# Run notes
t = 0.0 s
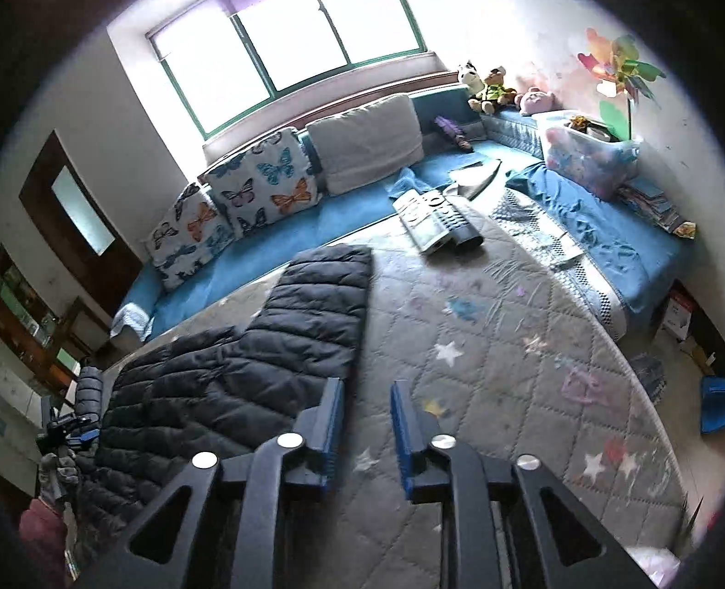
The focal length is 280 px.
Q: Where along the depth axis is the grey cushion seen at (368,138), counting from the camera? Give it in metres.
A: ~1.42 m
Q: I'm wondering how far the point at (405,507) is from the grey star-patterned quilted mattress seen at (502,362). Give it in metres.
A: ~0.17 m
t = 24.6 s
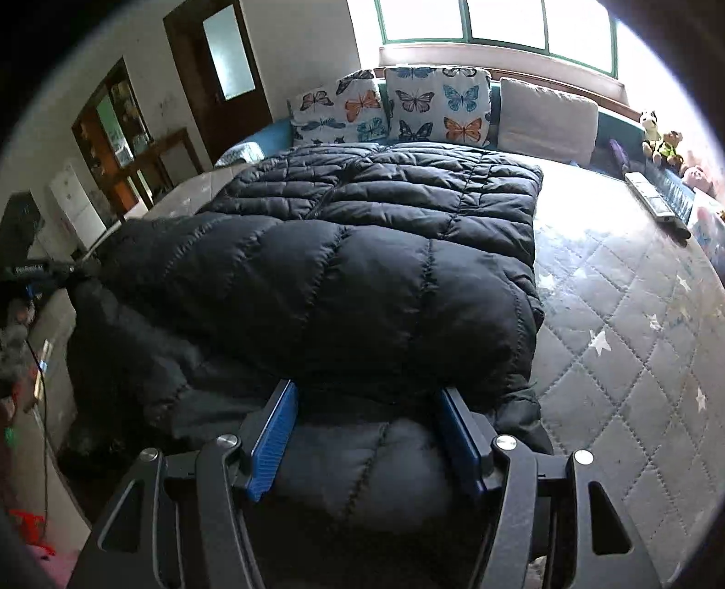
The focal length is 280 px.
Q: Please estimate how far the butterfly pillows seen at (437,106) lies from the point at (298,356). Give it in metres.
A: ~1.65 m
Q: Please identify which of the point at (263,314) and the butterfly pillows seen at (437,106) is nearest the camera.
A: the point at (263,314)
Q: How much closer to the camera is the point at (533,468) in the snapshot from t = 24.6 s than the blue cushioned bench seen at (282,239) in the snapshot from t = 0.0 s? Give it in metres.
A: 1.31 m
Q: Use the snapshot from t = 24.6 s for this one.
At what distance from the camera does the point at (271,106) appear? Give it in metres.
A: ~1.75 m
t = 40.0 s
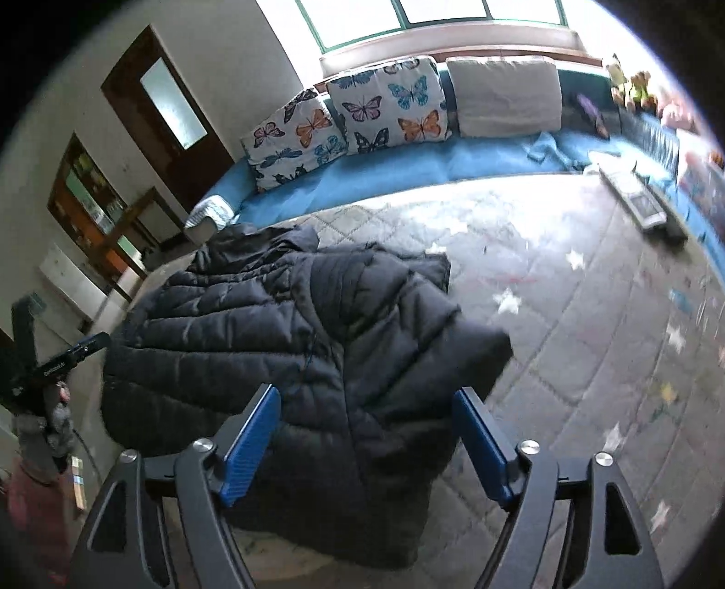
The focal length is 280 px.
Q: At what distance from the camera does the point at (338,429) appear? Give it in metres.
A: ~0.14 m
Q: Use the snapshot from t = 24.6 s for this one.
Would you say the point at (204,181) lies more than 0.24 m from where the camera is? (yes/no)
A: yes
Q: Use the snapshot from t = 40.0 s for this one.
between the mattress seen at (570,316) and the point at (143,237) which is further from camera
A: the point at (143,237)
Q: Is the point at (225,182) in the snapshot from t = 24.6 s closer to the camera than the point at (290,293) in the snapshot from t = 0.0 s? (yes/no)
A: no
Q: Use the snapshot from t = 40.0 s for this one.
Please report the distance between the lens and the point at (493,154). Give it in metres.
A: ~1.04 m
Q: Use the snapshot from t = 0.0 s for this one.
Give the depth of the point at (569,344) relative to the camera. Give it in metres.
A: ~0.23 m
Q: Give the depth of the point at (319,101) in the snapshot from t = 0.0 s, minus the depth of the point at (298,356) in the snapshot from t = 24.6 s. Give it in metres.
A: 1.72 m
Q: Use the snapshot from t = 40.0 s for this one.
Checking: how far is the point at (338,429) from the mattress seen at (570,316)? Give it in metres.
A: ~0.22 m
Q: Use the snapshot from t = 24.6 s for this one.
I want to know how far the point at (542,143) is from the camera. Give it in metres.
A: ~1.17 m
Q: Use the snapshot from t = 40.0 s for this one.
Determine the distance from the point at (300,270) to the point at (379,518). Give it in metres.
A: ~0.20 m
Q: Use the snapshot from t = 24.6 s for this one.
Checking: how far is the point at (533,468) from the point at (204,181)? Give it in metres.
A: ~0.76 m
